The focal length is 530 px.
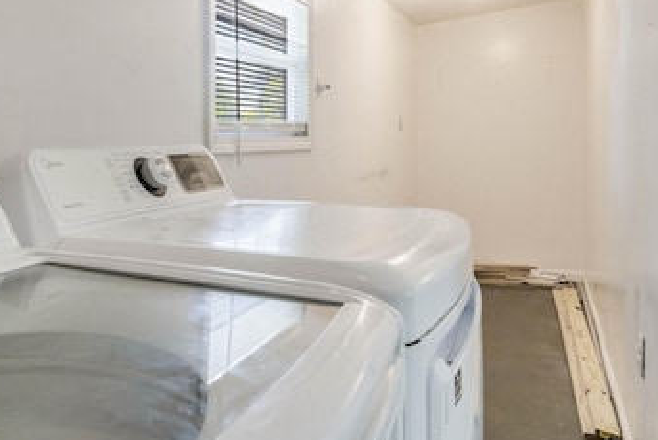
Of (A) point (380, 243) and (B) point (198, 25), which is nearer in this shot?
(A) point (380, 243)

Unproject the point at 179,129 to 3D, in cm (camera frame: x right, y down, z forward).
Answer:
(-49, -29, 164)

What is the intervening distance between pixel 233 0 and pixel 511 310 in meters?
2.96

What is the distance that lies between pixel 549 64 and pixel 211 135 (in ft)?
12.1

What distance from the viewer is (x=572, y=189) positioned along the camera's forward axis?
15.2 feet

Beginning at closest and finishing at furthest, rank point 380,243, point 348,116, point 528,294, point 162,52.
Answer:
point 380,243 < point 162,52 < point 348,116 < point 528,294

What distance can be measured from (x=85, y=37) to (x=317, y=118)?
4.92 ft

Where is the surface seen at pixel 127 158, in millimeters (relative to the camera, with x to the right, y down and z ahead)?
(-485, -149, 1211)

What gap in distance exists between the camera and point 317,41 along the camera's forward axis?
2640mm

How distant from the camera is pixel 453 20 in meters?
4.69

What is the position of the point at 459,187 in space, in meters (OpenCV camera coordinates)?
(1.13, -0.32, 4.92)

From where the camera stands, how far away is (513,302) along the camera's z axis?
162 inches

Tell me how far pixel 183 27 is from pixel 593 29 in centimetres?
288

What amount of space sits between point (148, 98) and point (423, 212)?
85 centimetres

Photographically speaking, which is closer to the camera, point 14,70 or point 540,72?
point 14,70

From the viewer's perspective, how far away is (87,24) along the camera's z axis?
1.25m

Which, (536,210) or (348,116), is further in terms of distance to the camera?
(536,210)

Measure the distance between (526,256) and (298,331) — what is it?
452 cm

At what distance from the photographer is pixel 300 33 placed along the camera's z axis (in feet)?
8.14

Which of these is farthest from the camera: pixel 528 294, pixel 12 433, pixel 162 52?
pixel 528 294

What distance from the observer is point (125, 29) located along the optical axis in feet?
4.53

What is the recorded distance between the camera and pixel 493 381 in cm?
283

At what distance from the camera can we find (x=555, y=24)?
4.46 metres
